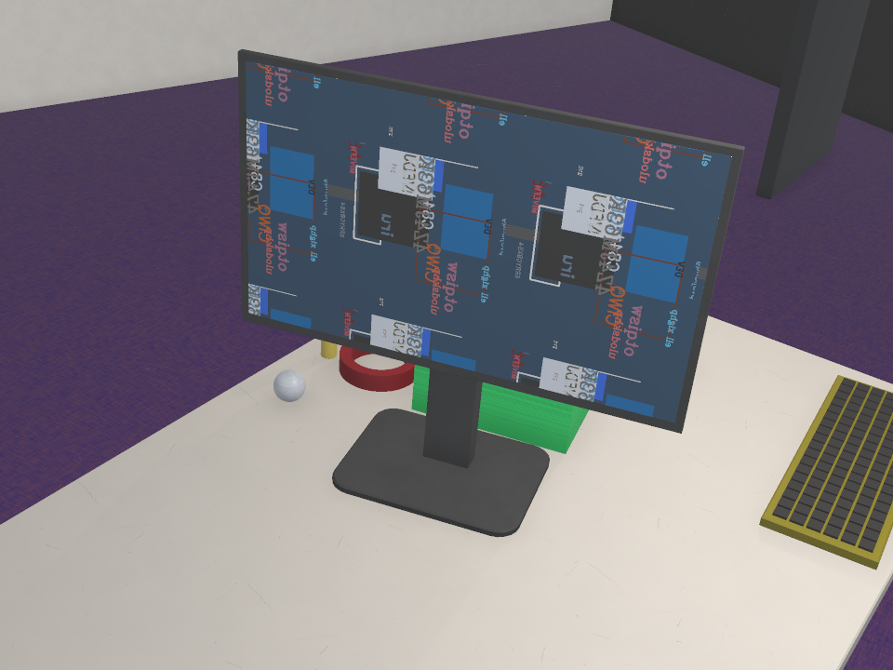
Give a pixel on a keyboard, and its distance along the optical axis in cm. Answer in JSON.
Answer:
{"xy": [841, 476], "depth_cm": 137.5}

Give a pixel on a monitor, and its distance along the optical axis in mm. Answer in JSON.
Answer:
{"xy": [476, 264], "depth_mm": 1203}

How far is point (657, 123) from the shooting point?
471.1 centimetres

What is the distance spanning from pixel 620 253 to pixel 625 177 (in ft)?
0.259

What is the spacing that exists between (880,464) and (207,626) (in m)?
0.806

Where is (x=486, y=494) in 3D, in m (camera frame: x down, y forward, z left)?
(0.178, 1.308, -0.044)

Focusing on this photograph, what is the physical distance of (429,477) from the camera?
4.349 ft

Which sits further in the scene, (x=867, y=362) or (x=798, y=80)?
(x=798, y=80)

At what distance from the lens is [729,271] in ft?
11.915

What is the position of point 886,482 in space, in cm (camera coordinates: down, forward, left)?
(17.2, 137.2, -51.5)

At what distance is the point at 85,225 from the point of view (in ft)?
11.706

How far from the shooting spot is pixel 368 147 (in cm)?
118.2

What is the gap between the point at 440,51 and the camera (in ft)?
17.375

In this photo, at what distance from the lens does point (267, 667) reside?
42.61 inches

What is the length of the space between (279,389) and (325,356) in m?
0.125

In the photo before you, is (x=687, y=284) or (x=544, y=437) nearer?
(x=687, y=284)

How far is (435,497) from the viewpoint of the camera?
51.05 inches

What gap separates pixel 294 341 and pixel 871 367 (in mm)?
1563

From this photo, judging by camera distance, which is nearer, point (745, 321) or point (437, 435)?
point (437, 435)
